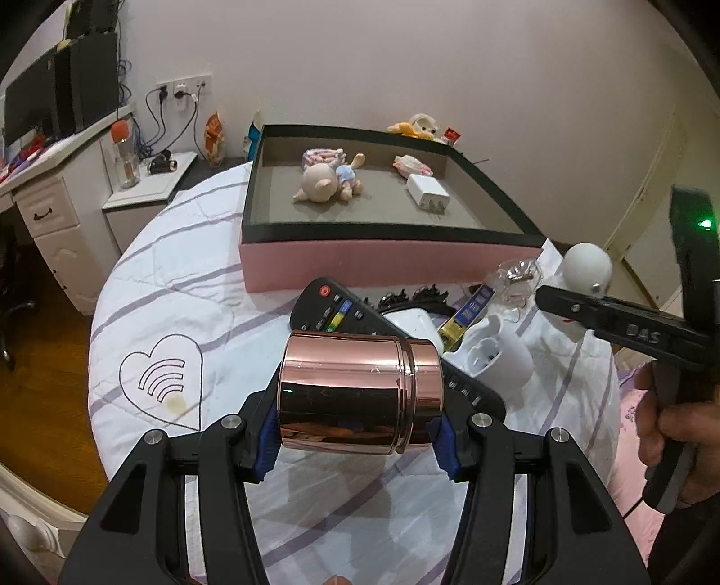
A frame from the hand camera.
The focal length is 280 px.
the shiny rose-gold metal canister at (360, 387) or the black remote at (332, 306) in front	The shiny rose-gold metal canister
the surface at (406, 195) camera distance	33.0 cm
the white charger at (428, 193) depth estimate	29.9 cm
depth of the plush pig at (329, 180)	25.6 cm
